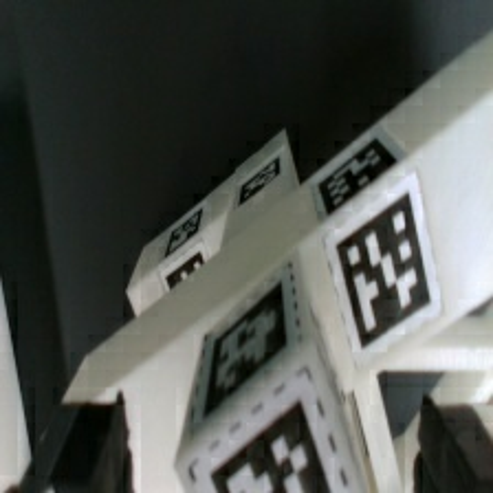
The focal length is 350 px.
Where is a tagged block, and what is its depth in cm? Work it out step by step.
Pixel: (265, 410)
Endpoints: (185, 418), (331, 375)
Span in pixels = sqrt((331 - 185)**2 + (418 - 375)**2) = 152 px
True span ~ 3.0 cm
Depth = focal length * true span / span in pixels = 350 * 3.0 / 152 = 6.9 cm
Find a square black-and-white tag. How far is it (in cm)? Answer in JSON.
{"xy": [381, 260], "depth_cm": 9.2}
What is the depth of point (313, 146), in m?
0.189
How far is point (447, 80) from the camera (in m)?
0.098
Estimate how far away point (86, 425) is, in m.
0.074
